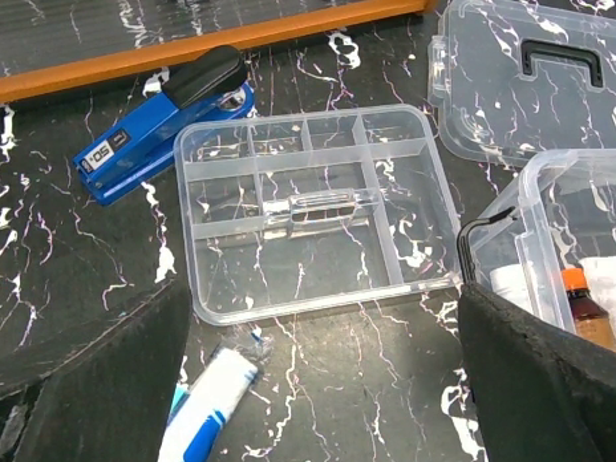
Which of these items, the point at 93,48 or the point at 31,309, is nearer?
the point at 31,309

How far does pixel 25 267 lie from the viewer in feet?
1.23

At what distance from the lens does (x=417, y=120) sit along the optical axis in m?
0.43

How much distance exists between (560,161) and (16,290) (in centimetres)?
37.2

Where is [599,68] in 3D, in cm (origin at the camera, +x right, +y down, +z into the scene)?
(27.0, -15.1, 46.8)

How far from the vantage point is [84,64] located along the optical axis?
16.24 inches

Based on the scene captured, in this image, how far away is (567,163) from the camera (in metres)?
0.31

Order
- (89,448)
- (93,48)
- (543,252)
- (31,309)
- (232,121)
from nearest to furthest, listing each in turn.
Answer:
1. (89,448)
2. (543,252)
3. (31,309)
4. (232,121)
5. (93,48)

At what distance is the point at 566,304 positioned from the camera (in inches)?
10.89

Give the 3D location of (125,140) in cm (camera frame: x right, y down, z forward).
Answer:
(-12.9, -6.4, 37.3)

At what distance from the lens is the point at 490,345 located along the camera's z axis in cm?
11.8

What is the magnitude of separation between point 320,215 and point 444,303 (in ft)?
0.39

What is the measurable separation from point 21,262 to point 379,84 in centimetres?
32.0

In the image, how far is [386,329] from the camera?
0.39 m

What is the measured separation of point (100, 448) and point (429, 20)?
49.4cm

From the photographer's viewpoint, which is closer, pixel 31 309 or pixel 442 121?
pixel 31 309

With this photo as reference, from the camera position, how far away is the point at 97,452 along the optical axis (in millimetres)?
94

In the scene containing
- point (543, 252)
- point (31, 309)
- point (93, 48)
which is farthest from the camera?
point (93, 48)

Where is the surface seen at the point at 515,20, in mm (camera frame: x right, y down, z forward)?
(207, -210, 508)

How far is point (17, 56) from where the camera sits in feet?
1.42

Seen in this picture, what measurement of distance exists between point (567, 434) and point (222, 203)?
0.35m

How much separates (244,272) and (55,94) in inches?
8.45

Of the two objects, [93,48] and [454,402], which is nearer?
[454,402]
